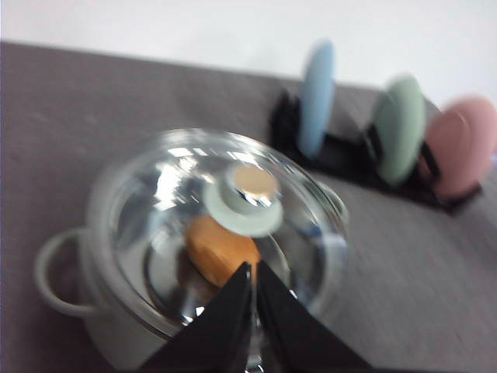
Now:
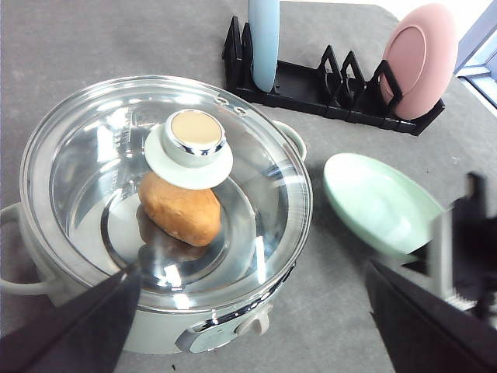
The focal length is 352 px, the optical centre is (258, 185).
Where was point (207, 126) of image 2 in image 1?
[264, 179]
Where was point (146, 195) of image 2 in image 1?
[191, 238]
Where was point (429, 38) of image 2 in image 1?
[470, 125]
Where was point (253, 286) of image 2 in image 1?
hidden
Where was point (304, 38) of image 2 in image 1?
[346, 114]
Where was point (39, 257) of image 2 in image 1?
[94, 281]
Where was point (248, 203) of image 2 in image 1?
[284, 259]
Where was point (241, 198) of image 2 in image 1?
[276, 253]
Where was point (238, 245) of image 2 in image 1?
hidden
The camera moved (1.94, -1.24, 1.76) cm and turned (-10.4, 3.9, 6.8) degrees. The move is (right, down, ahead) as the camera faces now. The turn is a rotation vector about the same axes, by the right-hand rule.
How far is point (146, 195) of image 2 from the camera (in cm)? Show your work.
Same point in image 1: (191, 238)
Lens distortion: small
With the camera's turn undone = (191, 238) rotated by (10.4, -3.9, -6.8) degrees = (170, 183)
Disparity in x = 170 - 146 = 24 px
Pixels from centre = 170 - 258 = -88 px
Depth = (focal length · move right - pixels from centre · move ahead) / disparity = (352 · 1.94 - (-88) · 1.76) / 24 = (682.88 - (-154.88)) / 24 = 837.76 / 24 = 34.9 cm
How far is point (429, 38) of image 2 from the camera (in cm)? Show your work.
Same point in image 1: (470, 125)
Lens distortion: small
With the camera's turn undone = (470, 125) rotated by (10.4, -3.9, -6.8) degrees = (437, 36)
Disparity in x = 437 - 429 = 8 px, too small to triangulate
Estimated depth ≈ 57.1 cm
